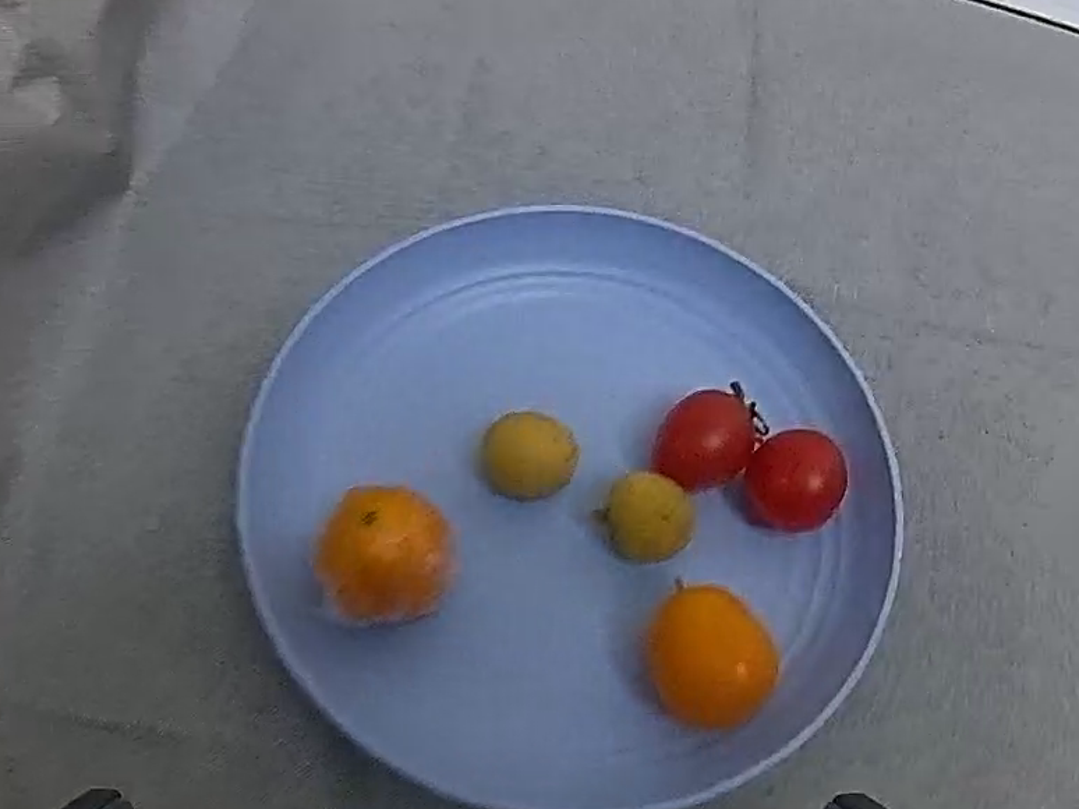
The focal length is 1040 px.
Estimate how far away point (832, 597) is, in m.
0.294
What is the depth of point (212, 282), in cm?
34.9
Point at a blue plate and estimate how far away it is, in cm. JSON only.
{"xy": [377, 737], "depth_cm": 27.3}
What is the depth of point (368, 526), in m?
0.273
